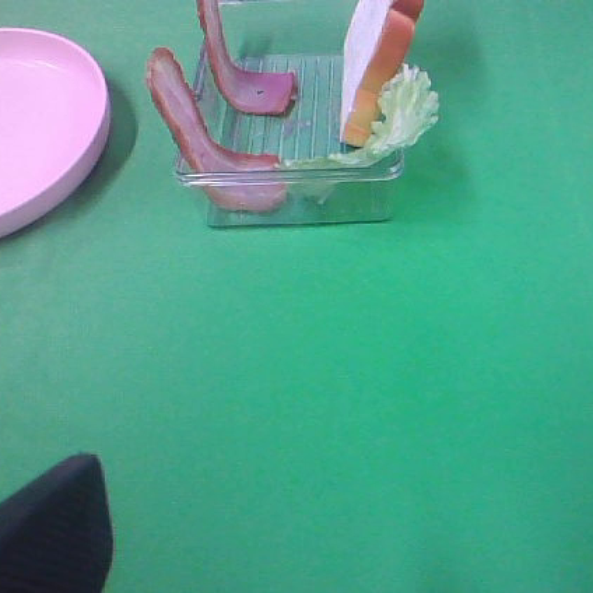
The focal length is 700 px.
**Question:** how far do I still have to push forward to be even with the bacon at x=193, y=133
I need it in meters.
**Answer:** That'd be 0.331 m.

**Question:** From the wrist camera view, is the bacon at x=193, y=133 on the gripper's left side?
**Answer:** yep

